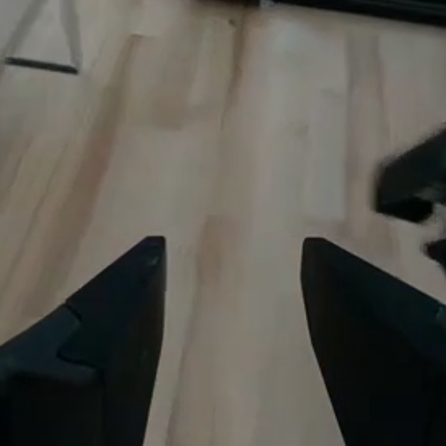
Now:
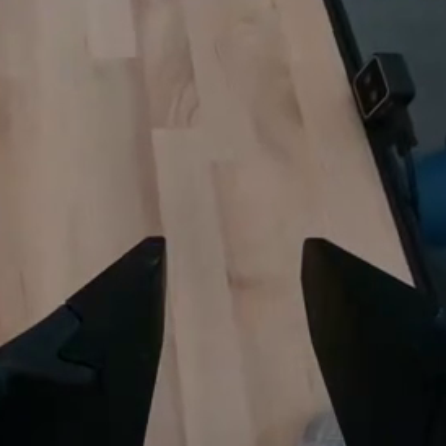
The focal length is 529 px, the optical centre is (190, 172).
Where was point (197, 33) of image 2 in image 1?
hidden
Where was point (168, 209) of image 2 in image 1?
hidden
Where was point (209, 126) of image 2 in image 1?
hidden
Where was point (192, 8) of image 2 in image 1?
hidden
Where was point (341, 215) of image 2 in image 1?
out of view
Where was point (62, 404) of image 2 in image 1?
on the gripper
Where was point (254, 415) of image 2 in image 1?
out of view
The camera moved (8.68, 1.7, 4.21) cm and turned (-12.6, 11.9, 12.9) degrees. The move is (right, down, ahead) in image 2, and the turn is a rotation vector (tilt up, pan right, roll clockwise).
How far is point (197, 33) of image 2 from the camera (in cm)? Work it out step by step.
Same point in image 1: hidden, so can't triangulate
Depth by eye ≈ 51.4 cm
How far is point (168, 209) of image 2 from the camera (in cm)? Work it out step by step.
Same point in image 1: hidden, so can't triangulate
Depth by eye ≈ 42.9 cm
